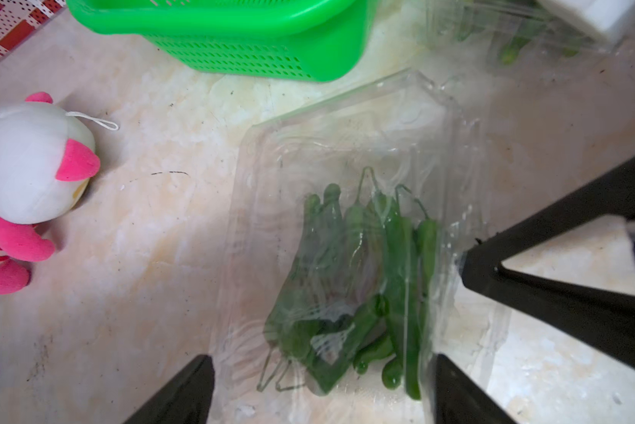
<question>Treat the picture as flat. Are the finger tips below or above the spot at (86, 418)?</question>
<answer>above</answer>
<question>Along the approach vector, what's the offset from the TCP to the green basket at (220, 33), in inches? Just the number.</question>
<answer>4.6</answer>
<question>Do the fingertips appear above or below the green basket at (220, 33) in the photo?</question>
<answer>below</answer>
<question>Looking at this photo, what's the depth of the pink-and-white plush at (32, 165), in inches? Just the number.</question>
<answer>9.1</answer>
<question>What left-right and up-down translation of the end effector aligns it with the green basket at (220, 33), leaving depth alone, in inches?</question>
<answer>2.2 to the left / 4.4 up</answer>
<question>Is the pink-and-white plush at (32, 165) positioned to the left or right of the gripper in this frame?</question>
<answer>left</answer>
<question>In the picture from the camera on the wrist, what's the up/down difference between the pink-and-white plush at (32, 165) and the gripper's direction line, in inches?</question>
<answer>1.1 up</answer>
